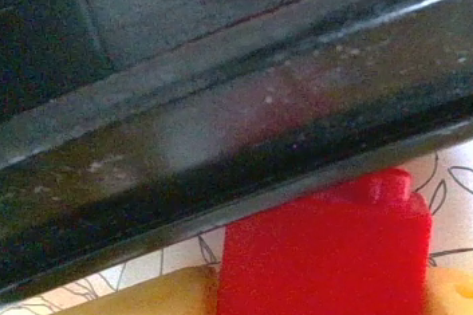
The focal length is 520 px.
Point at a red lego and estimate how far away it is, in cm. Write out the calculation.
Position in the image: (322, 274)
Edge pixels: (220, 284), (421, 305)
Size in the image = √((421 - 220)² + (305 - 284)²) = 202 px
Actual size ≈ 3.0 cm
Depth = focal length × actual size / size in the image = 520 × 3.0 / 202 = 7.7 cm
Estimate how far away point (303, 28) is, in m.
0.05
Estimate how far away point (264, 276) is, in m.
0.08
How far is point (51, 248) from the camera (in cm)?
6.5
